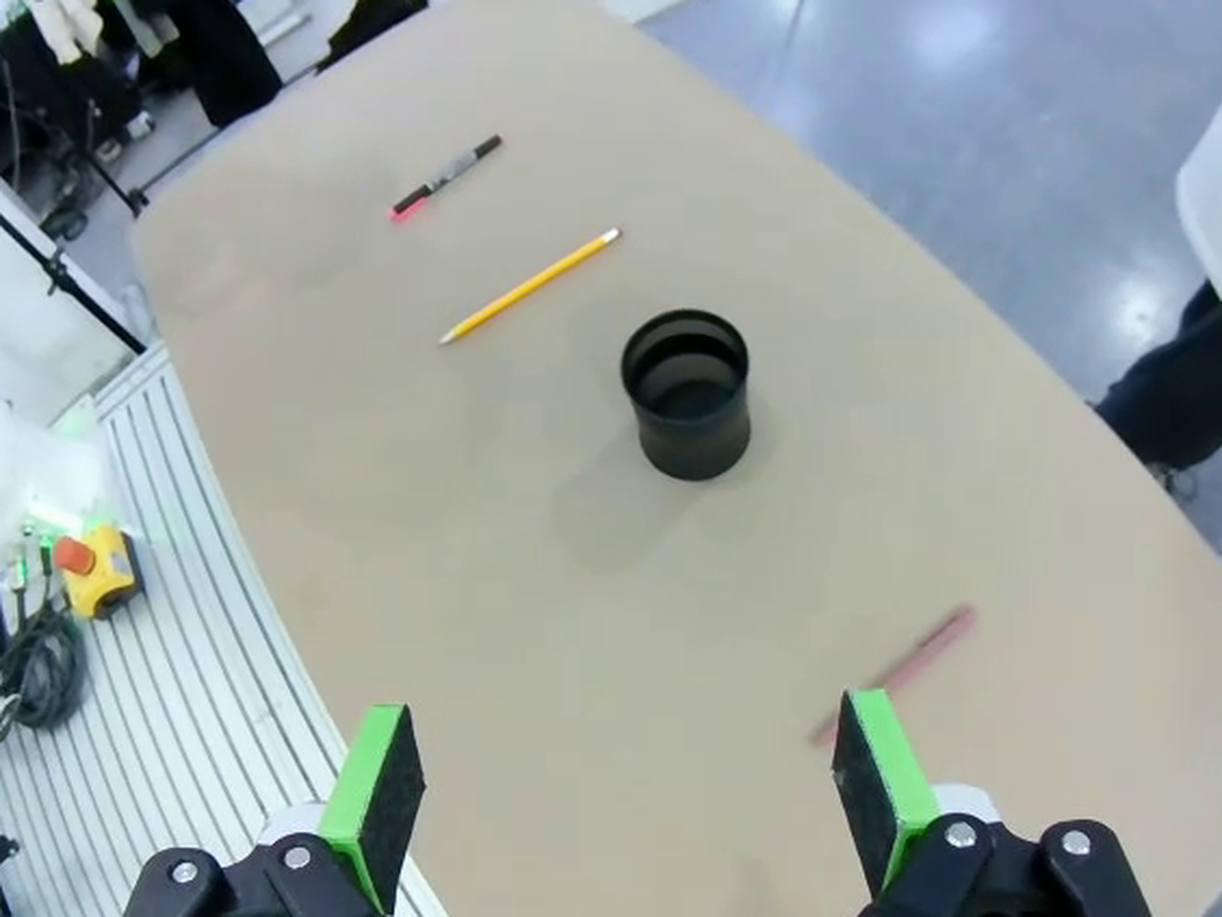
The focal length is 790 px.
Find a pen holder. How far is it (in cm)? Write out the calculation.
Pixel: (685, 365)
Endpoints: (684, 311), (684, 480)
Apparent span = 480 − 311 = 169 px
True span ≈ 12.0 cm
Depth = focal length × true span / apparent span = 790 × 12.0 / 169 = 56.1 cm
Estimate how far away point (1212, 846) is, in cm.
40.1
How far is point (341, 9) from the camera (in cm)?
242.3
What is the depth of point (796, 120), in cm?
190.3
